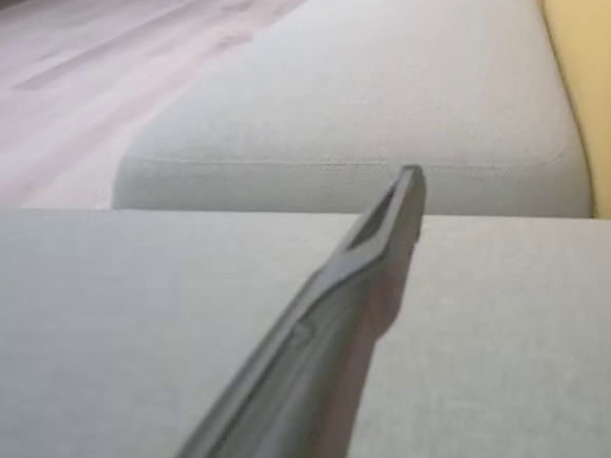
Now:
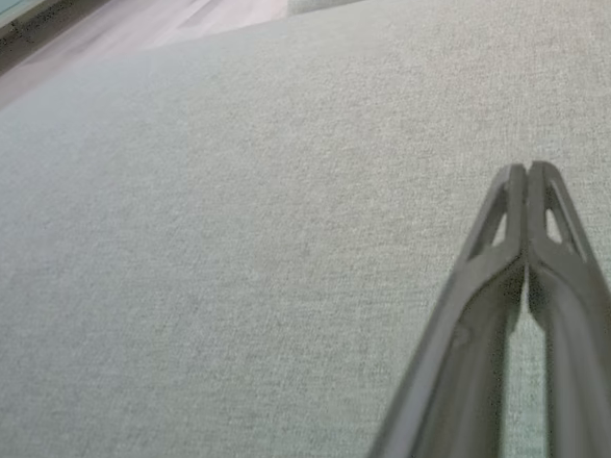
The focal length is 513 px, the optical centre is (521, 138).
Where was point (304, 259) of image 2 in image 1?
out of view
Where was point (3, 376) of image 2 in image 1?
out of view
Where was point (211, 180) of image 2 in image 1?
out of view
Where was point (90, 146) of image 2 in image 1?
out of view
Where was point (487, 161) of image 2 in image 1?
out of view
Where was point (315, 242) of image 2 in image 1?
out of view
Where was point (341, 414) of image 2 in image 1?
out of view
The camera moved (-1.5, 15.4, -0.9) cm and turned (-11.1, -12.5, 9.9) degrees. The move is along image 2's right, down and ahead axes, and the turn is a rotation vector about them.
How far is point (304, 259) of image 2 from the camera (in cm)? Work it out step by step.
Match in image 1: out of view, so can't triangulate
Estimated depth: about 21.3 cm
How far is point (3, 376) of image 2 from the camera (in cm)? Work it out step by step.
Match in image 1: out of view, so can't triangulate
Estimated depth: about 20.9 cm
